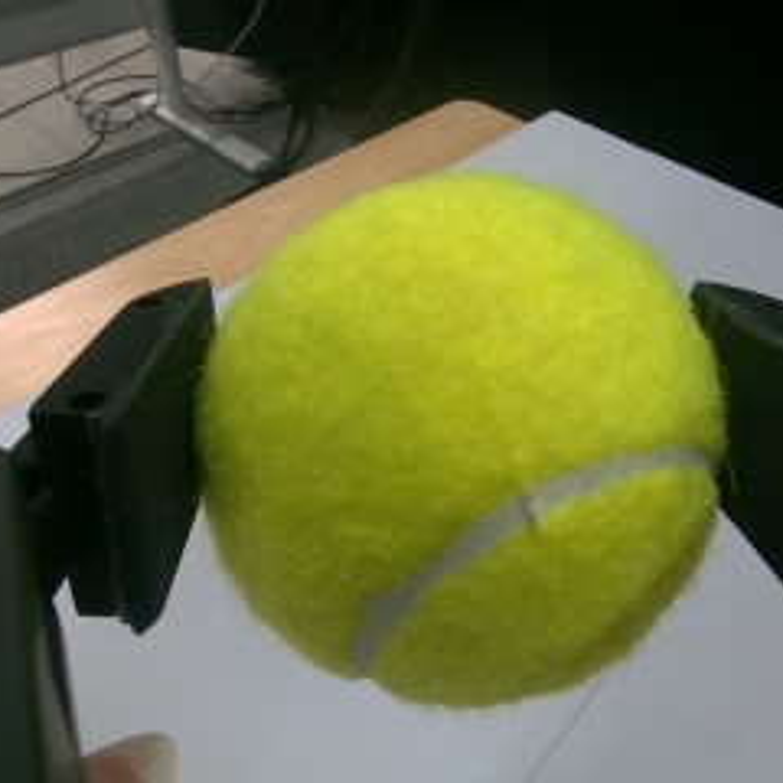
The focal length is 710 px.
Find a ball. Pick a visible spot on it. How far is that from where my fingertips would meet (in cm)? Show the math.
Where the fingertips would meet: at (435, 360), depth ≈ 10.8 cm
Ball: at (458, 442), depth ≈ 5.7 cm
Ahead = object depth - fingertip depth = 5.7 - 10.8 = -5.1 cm
Right of the fingertips ≈ 0.0 cm
Down from the fingertips ≈ 0.9 cm
Total distance = √(ahead² + right² + down²) = √((-5.1)² + 0.0² + 0.9²) = 5.2 cm
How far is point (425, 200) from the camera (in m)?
0.068
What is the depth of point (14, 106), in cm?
203.1
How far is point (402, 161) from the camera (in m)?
0.598
